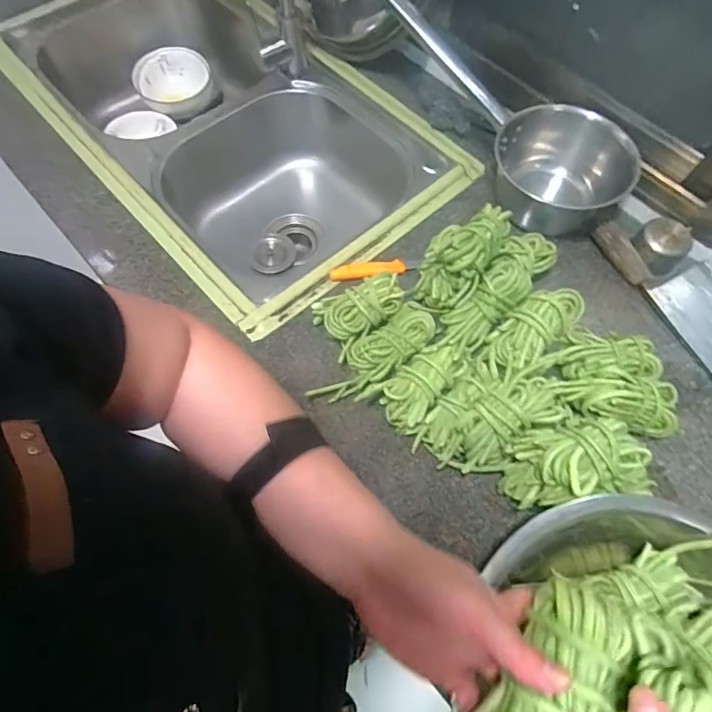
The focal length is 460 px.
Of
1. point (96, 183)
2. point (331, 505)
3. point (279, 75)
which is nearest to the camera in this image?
point (331, 505)

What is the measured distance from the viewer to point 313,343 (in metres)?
0.56

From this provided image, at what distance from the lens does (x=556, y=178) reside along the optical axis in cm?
63.8

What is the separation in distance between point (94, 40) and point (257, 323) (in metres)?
0.81

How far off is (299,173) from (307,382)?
485 mm

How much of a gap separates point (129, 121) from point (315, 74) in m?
0.41

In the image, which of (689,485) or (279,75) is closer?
(689,485)

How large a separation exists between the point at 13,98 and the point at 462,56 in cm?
69.9

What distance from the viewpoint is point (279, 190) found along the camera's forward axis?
861 millimetres

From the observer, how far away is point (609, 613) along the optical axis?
0.863 ft

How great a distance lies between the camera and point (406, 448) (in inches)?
20.02

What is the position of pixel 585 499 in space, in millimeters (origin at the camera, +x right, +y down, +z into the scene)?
(206, 128, 411)

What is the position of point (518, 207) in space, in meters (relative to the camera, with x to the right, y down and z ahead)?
(0.228, -0.207, 0.642)

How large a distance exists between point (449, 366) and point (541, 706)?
304mm

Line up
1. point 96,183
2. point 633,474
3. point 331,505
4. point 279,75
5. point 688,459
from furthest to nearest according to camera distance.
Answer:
point 279,75 > point 96,183 > point 688,459 > point 633,474 > point 331,505

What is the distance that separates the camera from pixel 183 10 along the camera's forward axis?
0.85 m

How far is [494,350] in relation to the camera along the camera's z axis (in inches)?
20.52

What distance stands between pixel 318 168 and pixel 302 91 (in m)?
0.13

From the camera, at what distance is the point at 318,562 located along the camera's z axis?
11.39 inches

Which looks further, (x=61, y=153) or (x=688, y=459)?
(x=61, y=153)

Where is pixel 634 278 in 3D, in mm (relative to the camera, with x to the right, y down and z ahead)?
(361, -101, 593)

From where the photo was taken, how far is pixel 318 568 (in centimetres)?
29.1

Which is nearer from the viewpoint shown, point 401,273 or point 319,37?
point 401,273
